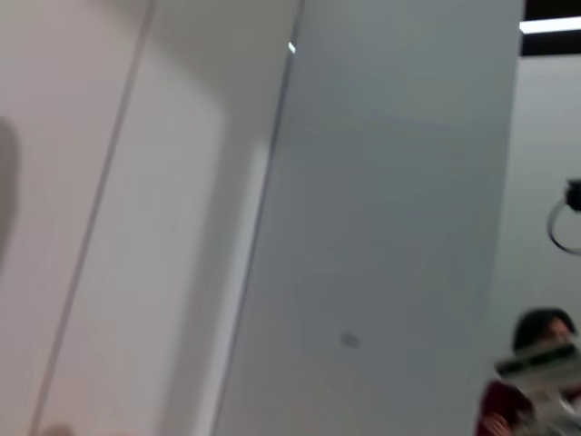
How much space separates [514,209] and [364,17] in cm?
164.6

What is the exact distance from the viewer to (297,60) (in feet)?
3.30

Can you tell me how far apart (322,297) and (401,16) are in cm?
50.5

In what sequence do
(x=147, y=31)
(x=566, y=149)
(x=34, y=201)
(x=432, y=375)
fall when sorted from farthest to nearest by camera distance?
(x=566, y=149), (x=432, y=375), (x=147, y=31), (x=34, y=201)

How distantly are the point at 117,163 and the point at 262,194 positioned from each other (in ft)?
1.21

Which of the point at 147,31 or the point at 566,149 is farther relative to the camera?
the point at 566,149

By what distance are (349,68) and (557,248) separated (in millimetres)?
1709

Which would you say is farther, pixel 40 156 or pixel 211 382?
pixel 211 382

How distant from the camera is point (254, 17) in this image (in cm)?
85.2

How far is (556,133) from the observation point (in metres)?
2.40

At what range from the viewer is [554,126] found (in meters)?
2.41

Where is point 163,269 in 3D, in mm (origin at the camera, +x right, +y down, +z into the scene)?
(-151, 61, 696)

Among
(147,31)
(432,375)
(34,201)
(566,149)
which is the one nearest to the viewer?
(34,201)

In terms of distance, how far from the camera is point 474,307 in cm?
83.3

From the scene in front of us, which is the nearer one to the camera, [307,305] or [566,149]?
[307,305]

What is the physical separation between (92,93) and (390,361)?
0.58 m

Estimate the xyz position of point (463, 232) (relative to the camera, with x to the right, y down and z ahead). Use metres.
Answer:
(0.277, 0.018, 0.858)

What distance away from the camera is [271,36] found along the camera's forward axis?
0.91 meters

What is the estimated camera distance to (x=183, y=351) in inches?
29.92

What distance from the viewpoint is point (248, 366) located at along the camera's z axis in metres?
0.91

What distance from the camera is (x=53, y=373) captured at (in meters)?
0.55

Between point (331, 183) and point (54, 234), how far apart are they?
1.675ft

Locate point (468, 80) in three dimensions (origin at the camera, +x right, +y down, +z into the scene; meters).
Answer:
(0.300, -0.228, 0.905)
